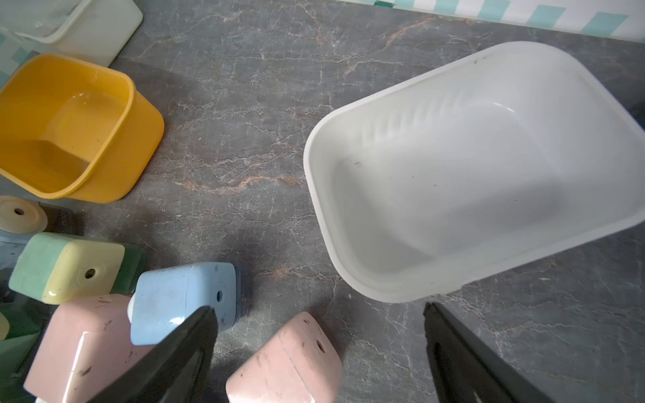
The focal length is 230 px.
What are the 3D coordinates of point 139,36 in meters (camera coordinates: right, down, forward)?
(-0.331, -0.276, 0.418)

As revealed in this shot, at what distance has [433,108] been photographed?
0.808ft

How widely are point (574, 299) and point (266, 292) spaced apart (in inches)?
11.03

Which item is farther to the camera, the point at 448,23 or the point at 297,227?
the point at 448,23

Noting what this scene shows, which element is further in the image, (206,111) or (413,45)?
(206,111)

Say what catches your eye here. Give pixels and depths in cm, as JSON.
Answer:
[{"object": "white bin", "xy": [312, 168], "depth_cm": 20.8}]

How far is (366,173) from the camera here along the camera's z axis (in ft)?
0.847

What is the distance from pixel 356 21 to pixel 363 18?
0.011 meters

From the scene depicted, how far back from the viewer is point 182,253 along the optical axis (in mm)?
272

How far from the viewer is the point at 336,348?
215 millimetres

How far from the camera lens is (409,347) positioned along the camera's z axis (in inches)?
8.07

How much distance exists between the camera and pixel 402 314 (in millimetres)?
213

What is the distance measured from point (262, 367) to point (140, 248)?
0.231 meters

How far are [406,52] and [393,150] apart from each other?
5.47 inches

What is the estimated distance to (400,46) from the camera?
305 millimetres

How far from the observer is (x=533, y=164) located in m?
0.229

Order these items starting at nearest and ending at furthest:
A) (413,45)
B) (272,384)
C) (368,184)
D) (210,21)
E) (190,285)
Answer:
1. (272,384)
2. (190,285)
3. (368,184)
4. (413,45)
5. (210,21)

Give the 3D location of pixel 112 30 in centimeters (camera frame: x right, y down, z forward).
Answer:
(-35.8, -26.8, 39.2)
